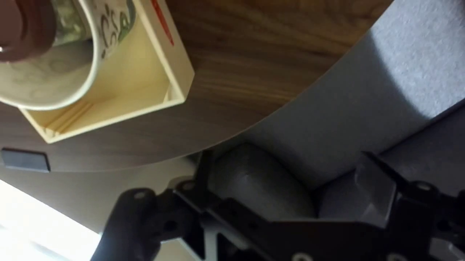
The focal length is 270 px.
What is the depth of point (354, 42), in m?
0.253
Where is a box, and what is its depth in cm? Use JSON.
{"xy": [142, 82], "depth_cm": 27.1}
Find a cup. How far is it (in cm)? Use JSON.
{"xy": [45, 81], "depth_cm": 16.6}
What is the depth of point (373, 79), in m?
0.935
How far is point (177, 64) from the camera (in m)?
0.222
